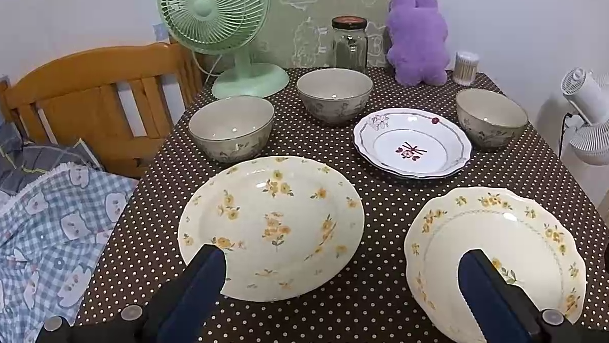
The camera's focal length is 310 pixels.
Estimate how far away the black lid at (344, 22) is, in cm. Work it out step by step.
Actual span ≈ 6.9 cm
Edge pixels: (331, 22), (367, 22)
Span in the image = 367 - 331 = 36 px
Depth = focal length * actual span / span in the image = 310 * 6.9 / 36 = 59.4 cm
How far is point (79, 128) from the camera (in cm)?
74.9
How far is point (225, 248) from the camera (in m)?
0.314
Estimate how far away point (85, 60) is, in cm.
62.4
